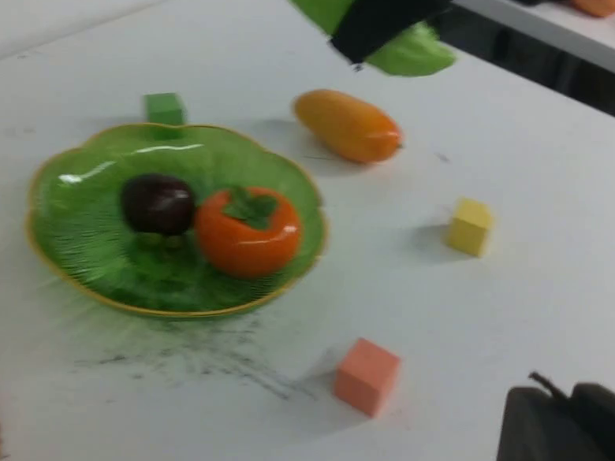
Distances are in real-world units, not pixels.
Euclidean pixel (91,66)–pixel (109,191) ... 28 centimeters.
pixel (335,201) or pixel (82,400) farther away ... Pixel (335,201).
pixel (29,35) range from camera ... 86 centimeters.
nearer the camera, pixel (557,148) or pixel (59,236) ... Pixel (59,236).
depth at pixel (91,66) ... 86 centimeters.
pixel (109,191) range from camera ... 64 centimeters.
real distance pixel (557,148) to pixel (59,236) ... 60 centimeters.
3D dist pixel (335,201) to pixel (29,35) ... 44 centimeters.
